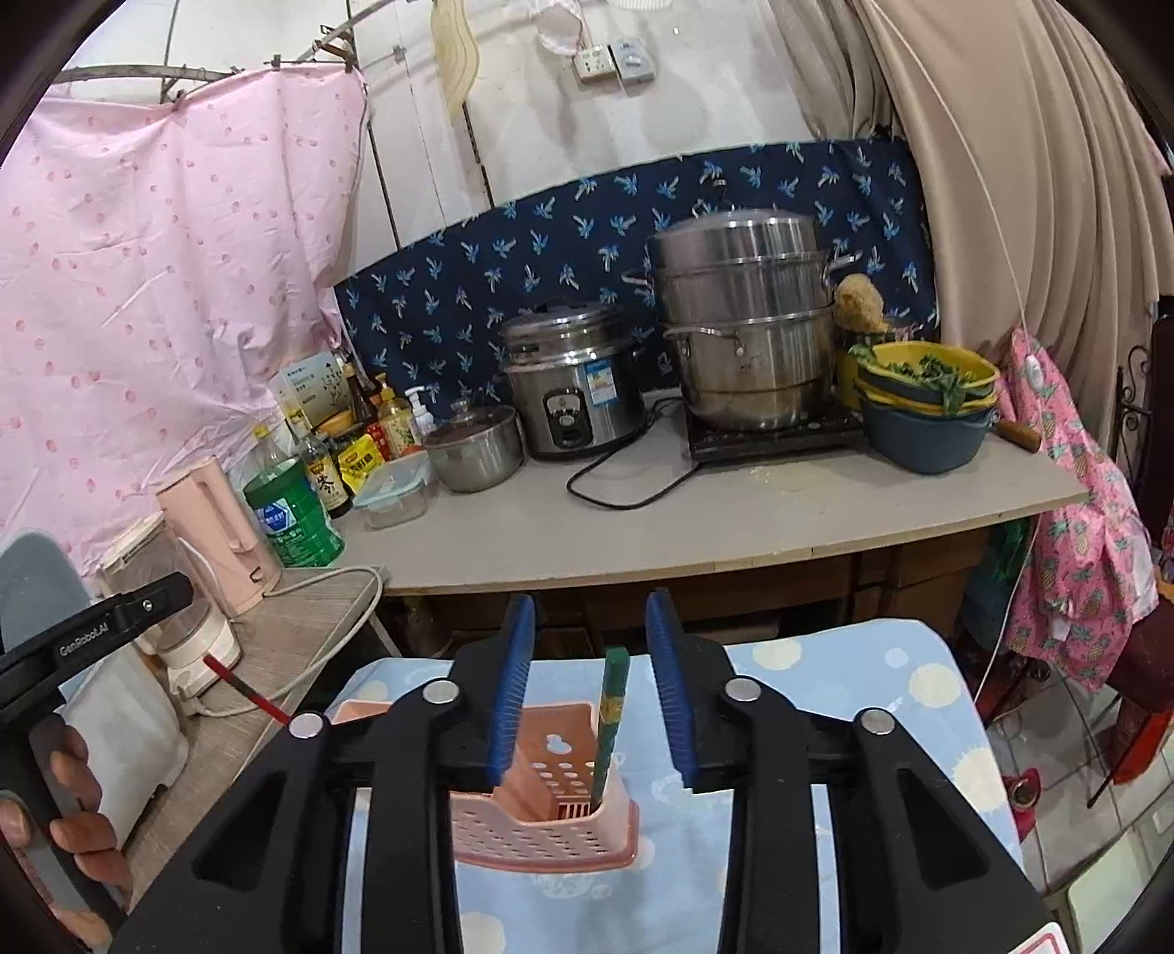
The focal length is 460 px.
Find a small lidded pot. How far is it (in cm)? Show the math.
Location: (474, 445)
Edges: (432, 464), (517, 422)
Size in pixels = sqrt((517 - 432)^2 + (464 - 422)^2) = 95 px
True size ≈ 17.3 cm
Depth = focal length * true size / size in pixels = 460 * 17.3 / 95 = 83.8 cm
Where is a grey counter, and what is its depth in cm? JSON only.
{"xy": [734, 529], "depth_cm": 53.1}
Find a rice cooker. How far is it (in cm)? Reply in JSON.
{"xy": [569, 393], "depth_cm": 74.2}
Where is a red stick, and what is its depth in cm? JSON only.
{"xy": [246, 692], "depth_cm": 18.8}
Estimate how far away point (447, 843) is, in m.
0.048
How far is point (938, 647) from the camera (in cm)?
31.9
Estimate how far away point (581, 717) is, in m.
0.236
